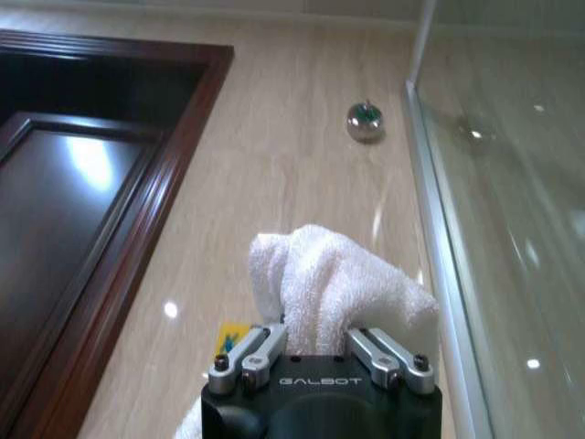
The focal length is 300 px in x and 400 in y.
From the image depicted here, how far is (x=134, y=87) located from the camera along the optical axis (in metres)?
0.94

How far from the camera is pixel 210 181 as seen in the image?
64.8 centimetres

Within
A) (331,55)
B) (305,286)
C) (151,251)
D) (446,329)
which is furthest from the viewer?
(331,55)

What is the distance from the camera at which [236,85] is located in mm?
855

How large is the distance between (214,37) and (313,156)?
581 mm

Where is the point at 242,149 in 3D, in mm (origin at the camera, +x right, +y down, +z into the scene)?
(-126, -131, 706)

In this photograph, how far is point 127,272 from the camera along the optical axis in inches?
19.66

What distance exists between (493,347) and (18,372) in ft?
2.52

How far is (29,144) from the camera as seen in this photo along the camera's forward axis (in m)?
0.87

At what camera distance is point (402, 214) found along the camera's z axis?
0.59 m

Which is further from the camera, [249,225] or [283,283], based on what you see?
[249,225]

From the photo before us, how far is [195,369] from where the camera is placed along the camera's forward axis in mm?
434

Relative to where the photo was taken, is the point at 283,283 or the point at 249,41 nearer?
the point at 283,283

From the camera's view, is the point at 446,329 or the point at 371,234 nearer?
the point at 446,329

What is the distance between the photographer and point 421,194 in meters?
0.60

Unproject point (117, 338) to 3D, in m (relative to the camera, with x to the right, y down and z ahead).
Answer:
(-0.276, 0.135, 0.456)

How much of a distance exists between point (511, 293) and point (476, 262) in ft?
0.24

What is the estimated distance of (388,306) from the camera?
0.19 meters

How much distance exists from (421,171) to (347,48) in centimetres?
50.1

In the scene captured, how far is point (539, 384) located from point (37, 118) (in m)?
1.32

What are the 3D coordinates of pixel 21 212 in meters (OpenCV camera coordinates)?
(-0.682, -0.018, 0.733)

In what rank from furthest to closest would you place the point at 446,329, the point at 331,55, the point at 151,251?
the point at 331,55 > the point at 151,251 > the point at 446,329

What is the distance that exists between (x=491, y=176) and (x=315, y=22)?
806 mm
